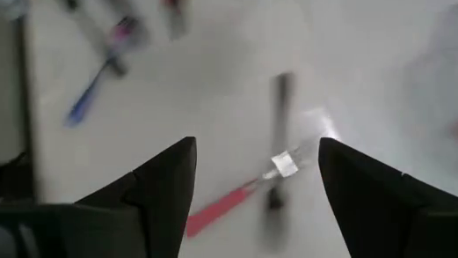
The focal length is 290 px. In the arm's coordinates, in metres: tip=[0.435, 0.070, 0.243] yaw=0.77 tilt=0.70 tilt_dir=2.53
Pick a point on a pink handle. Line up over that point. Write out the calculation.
Pink handle: at (213, 212)
Where the gripper would land: (274, 182)
Gap right in the picture ≈ -0.072 m
Gap up in the picture ≈ -0.034 m
Picture right, in the arm's axes = (cos(yaw), sin(yaw)) = (cos(0.77), sin(0.77)) = (0.718, 0.696)
Picture up, in the arm's axes = (-sin(yaw), cos(yaw)) = (-0.696, 0.718)
Move = gap right * picture right + gap up * picture up = -0.072 * (0.718, 0.696) + (-0.034) * (-0.696, 0.718) = (-0.028, -0.075) m
New position = tip + move = (0.435, 0.070) + (-0.028, -0.075) = (0.407, -0.005) m
Distance to move = sqrt((-0.028)^2 + (-0.075)^2) = 0.080 m
Already lined up (within 0.02 m)? 0.080 >= 0.02, so no
